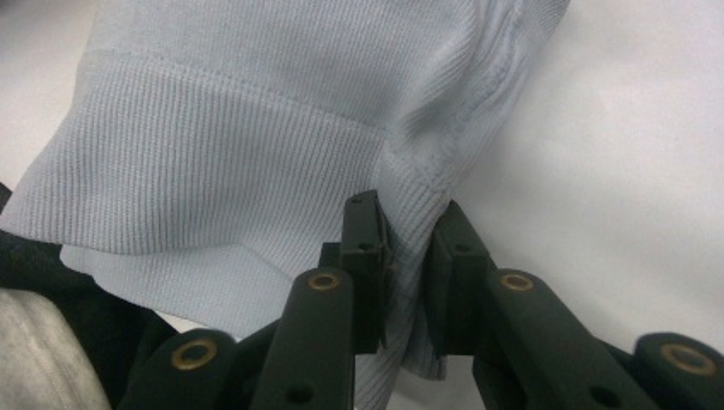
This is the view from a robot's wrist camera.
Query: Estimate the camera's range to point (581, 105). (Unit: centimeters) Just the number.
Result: 13.5
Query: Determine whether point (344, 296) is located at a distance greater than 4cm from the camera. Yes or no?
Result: Yes.
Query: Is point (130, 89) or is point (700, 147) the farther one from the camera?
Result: point (700, 147)
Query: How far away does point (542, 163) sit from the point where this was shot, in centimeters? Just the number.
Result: 13.0
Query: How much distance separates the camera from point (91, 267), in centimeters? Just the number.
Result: 12.6
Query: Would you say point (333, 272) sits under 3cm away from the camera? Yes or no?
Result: No.
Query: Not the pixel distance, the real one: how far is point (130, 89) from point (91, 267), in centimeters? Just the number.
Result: 6.8
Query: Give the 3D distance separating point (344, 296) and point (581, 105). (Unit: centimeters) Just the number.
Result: 12.0
